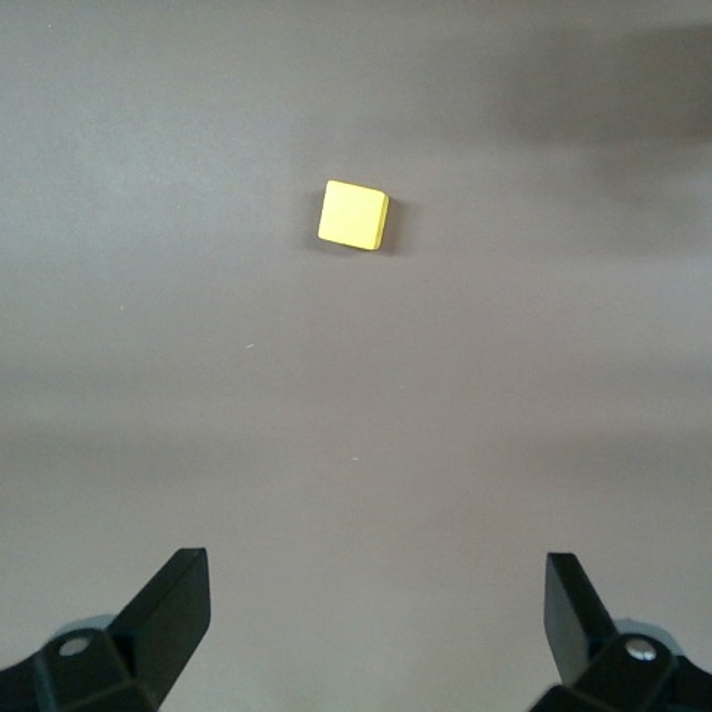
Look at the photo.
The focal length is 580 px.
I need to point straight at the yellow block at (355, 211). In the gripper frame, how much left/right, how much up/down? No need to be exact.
It's 4 cm to the left and 15 cm up.

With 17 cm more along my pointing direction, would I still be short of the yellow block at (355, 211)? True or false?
True

